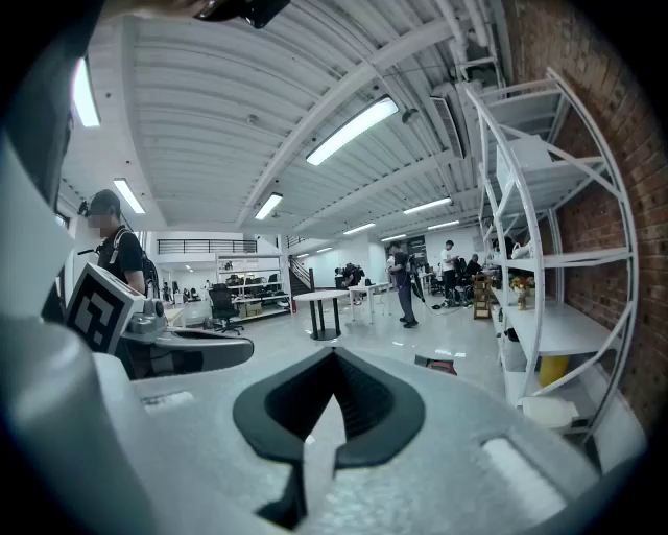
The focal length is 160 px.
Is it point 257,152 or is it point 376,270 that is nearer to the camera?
point 257,152

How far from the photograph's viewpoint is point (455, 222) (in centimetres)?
453.7

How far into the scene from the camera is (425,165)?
222.9cm

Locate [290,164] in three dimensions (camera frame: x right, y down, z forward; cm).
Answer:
(-71.7, -166.7, 221.3)

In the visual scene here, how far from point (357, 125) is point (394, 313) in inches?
139.38

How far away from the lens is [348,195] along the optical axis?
11.341 ft

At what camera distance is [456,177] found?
107.16 inches

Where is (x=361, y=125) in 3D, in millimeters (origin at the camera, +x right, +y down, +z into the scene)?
(258, -1414, 1241)

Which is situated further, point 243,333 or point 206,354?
point 243,333

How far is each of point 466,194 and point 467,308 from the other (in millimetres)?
2949

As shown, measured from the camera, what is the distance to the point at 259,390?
0.189ft

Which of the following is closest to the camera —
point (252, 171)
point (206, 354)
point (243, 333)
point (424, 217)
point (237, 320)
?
point (206, 354)

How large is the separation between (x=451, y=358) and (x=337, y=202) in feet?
12.191

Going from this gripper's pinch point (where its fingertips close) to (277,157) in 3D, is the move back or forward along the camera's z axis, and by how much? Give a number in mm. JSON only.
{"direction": "forward", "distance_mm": 1760}

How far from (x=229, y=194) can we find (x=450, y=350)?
4442 mm

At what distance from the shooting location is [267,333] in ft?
9.467

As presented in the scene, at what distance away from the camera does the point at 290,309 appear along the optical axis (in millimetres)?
4505

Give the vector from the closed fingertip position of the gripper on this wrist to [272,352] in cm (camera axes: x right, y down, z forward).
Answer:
(-90.4, 116.9, 195.5)

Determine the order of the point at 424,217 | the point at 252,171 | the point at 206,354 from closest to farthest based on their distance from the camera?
the point at 206,354, the point at 252,171, the point at 424,217

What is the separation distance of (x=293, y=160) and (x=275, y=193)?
2.084 feet

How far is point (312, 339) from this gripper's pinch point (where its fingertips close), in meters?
2.702

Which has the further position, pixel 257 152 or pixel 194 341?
pixel 257 152

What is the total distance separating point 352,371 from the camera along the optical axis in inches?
3.36

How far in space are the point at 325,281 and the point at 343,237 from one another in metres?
1.582

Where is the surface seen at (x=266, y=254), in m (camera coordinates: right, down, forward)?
(-1.991, -0.415, 4.351)

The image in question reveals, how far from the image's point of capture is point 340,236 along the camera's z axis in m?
5.121

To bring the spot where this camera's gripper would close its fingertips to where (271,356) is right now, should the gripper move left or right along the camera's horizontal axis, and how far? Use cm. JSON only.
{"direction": "left", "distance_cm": 86.9}
